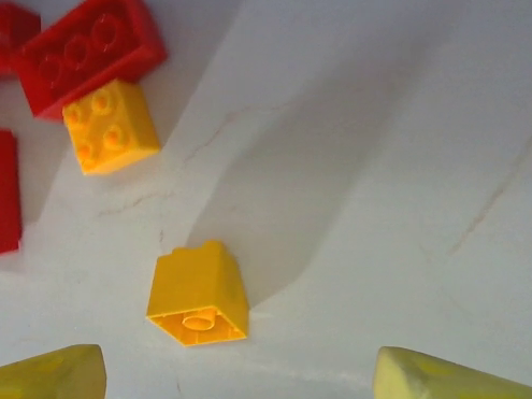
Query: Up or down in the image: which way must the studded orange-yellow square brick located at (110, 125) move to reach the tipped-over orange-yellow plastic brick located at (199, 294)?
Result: Down.
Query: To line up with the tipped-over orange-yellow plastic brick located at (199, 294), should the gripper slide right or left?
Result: Left.
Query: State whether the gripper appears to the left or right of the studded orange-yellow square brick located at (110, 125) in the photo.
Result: Right.
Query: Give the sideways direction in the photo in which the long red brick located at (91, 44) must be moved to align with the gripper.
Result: Right.
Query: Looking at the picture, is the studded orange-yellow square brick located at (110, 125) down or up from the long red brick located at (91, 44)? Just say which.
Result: Down.
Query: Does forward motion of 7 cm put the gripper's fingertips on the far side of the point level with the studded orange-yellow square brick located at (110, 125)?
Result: No.
